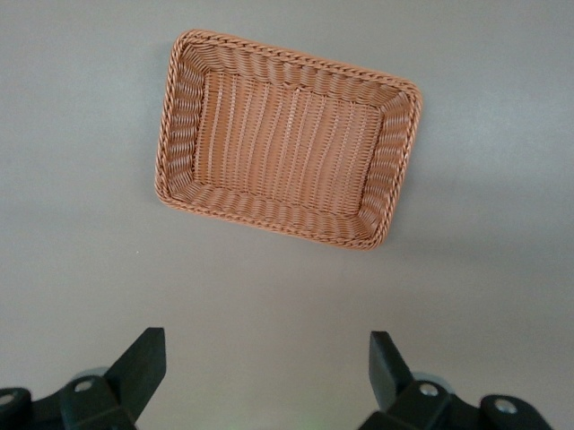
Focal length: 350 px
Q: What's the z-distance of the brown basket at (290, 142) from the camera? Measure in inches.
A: roughly 21.2 in
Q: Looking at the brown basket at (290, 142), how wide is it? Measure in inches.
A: roughly 13.4 in
